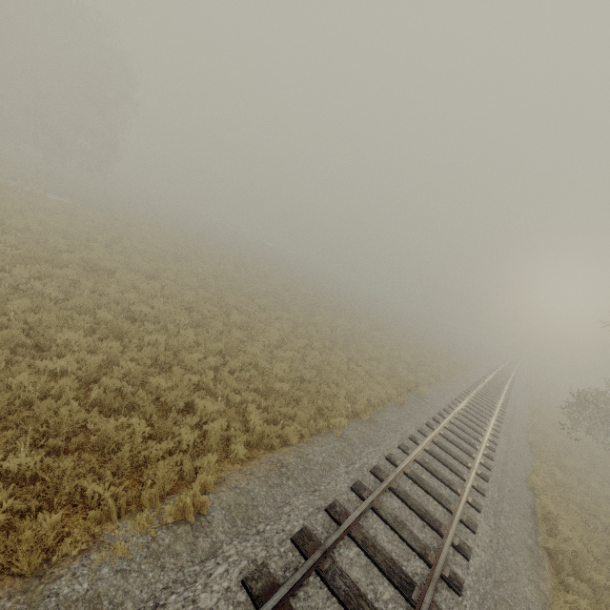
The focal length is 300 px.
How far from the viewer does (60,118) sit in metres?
32.3

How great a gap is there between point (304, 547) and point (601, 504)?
15.9 meters

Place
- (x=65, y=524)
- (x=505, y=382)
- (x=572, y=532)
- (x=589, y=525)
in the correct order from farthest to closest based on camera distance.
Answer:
(x=505, y=382)
(x=589, y=525)
(x=572, y=532)
(x=65, y=524)

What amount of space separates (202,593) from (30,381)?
541cm

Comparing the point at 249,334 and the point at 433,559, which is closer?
the point at 433,559

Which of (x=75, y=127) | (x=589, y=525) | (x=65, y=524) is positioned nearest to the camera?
(x=65, y=524)

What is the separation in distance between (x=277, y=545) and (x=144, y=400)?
4.37 meters

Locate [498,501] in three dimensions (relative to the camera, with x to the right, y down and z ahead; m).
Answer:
(5.78, 5.90, 9.14)

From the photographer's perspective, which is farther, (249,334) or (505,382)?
(505,382)

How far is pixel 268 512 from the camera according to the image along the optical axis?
551 centimetres

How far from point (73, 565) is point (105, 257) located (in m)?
14.1

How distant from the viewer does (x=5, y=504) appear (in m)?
3.93

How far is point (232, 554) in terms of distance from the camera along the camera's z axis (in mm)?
4488

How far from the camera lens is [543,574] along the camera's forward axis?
745cm

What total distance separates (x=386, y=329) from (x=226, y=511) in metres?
27.4

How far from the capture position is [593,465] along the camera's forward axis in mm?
17438

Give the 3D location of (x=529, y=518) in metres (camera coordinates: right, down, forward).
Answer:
(6.89, 6.57, 9.37)

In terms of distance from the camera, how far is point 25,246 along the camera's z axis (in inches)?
468

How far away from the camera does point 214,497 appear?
17.7 ft

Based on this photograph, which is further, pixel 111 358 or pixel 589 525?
pixel 589 525

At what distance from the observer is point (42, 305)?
9.02 meters
